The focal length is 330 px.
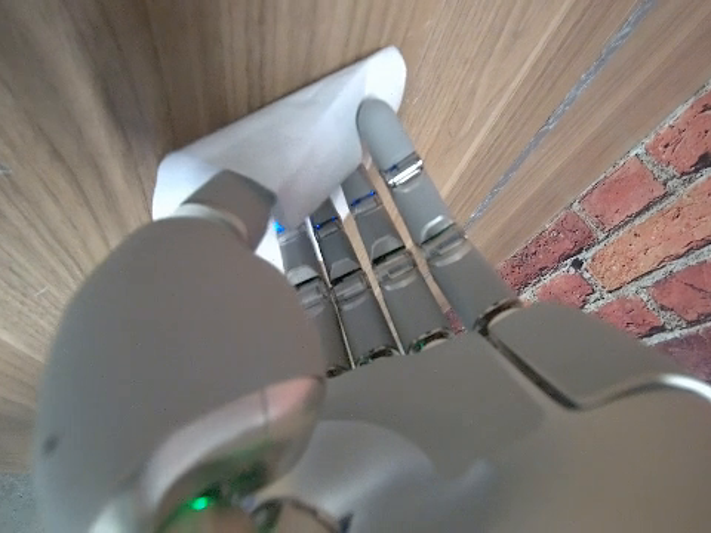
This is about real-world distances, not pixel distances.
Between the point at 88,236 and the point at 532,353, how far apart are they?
0.160 meters

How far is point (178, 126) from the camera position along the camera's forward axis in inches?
4.48

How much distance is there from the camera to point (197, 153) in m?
0.115

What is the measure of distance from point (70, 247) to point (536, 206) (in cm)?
48.0

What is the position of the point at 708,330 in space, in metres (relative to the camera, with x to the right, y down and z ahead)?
(0.439, 0.075, 0.438)

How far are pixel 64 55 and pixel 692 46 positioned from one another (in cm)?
42.1

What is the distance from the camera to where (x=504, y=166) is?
29.0 cm

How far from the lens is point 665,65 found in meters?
0.294

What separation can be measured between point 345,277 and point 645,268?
0.524 m

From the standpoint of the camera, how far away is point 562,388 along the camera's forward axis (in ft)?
0.191

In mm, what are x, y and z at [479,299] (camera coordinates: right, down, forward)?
(34, 9, 95)

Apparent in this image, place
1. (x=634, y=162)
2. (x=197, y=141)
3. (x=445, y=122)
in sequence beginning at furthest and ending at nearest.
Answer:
1. (x=634, y=162)
2. (x=445, y=122)
3. (x=197, y=141)

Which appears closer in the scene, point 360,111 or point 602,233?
point 360,111

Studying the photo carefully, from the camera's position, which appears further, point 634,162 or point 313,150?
point 634,162

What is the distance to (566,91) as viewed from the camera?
9.40 inches

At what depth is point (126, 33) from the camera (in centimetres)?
8.7

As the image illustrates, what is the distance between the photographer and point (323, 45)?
4.66 inches

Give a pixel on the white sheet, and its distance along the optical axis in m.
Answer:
(277,141), 0.119 m
